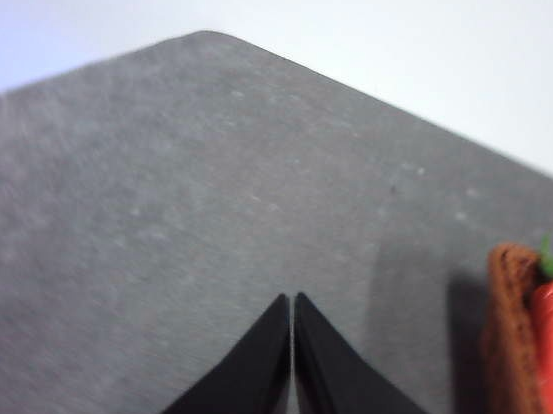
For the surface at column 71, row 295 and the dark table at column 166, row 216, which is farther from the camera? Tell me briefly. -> Farther: the dark table at column 166, row 216
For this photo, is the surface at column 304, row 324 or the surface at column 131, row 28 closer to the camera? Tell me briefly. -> Closer: the surface at column 304, row 324
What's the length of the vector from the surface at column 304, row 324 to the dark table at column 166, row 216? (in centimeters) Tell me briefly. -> Around 24 centimeters.
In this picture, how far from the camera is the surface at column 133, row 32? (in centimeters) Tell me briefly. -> 72 centimeters or so.
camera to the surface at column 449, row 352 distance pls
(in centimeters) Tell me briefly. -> Approximately 31 centimeters.
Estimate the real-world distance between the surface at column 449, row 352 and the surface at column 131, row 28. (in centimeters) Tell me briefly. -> Best guess: 65 centimeters.
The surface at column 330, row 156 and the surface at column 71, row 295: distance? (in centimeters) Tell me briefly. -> Close to 31 centimeters.
